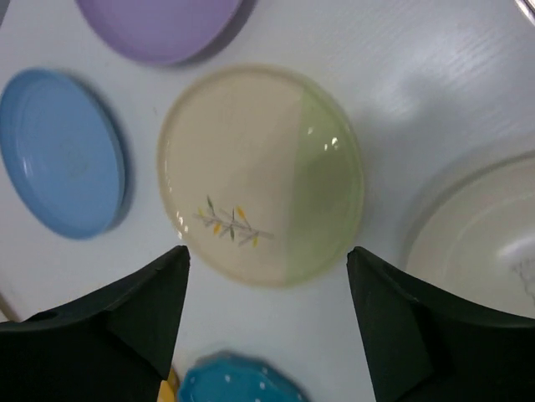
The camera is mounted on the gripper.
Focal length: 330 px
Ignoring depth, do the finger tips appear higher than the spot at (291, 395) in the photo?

yes

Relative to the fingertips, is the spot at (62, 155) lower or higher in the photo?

higher

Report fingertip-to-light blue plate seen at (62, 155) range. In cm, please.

37.1

